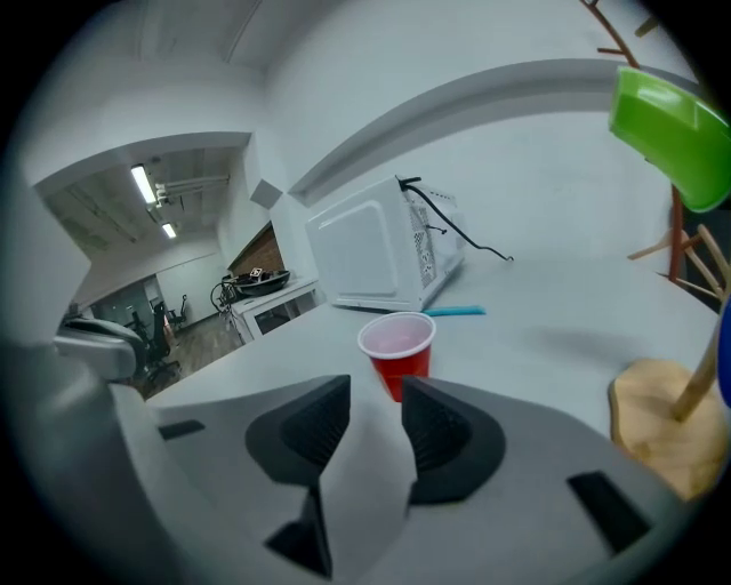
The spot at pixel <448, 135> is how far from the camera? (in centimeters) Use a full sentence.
Measured from the camera, the spot at pixel <448, 135> is 58.4 centimeters away.
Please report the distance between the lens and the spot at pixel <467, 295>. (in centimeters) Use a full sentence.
The distance from the camera to the spot at pixel <467, 295> is 36.5 centimeters.
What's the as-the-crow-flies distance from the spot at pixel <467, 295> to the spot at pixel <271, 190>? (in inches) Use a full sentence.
distance from the spot at pixel <467, 295> to the spot at pixel <271, 190> is roughly 61.4 inches
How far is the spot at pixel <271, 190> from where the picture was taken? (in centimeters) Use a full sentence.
The range from the camera to the spot at pixel <271, 190> is 117.7 centimeters.
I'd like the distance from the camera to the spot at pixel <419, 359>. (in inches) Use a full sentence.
The spot at pixel <419, 359> appears at a camera distance of 5.6 inches.
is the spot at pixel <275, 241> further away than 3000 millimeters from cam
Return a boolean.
False
